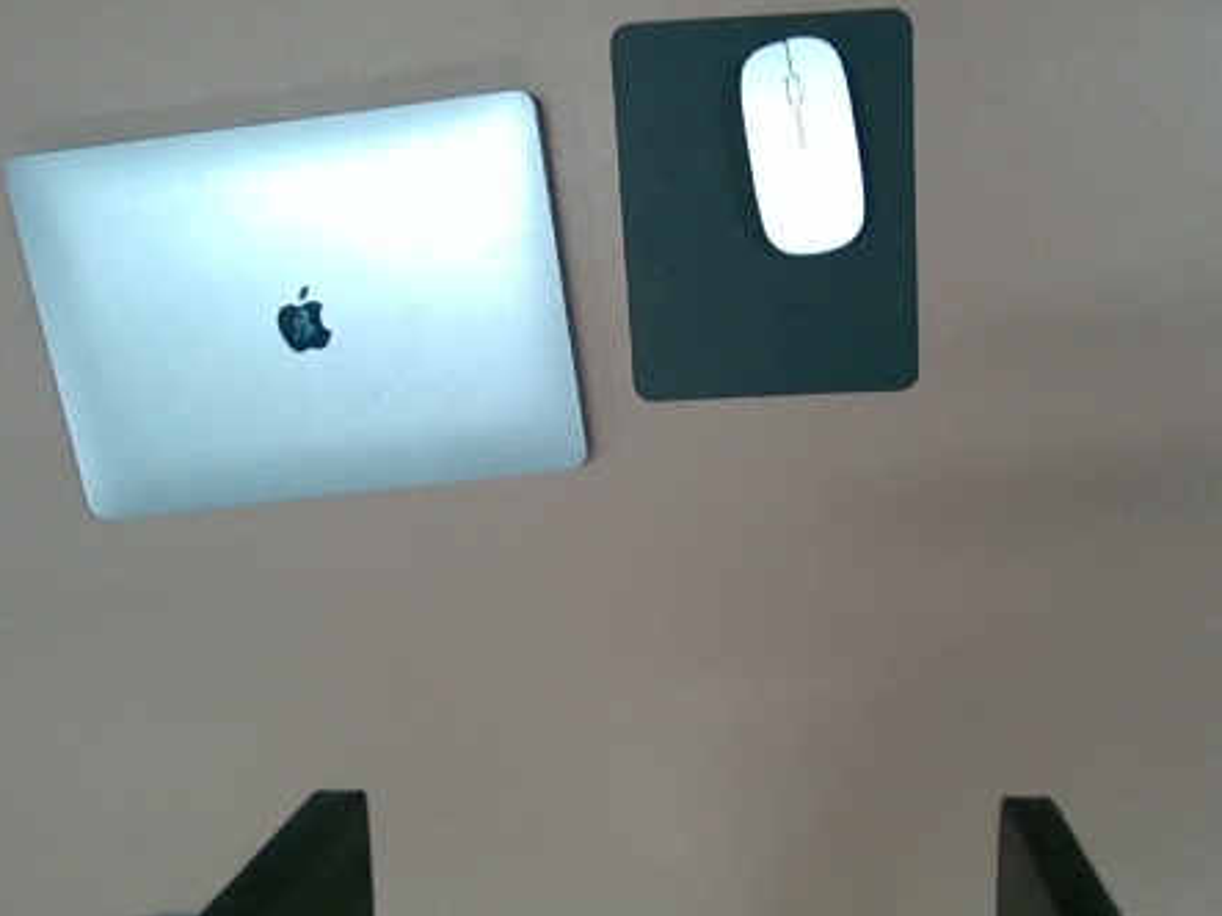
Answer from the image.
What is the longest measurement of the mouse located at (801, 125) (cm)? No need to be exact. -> 11 cm
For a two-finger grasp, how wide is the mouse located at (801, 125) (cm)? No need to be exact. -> 6 cm
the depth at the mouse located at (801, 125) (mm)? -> 570 mm
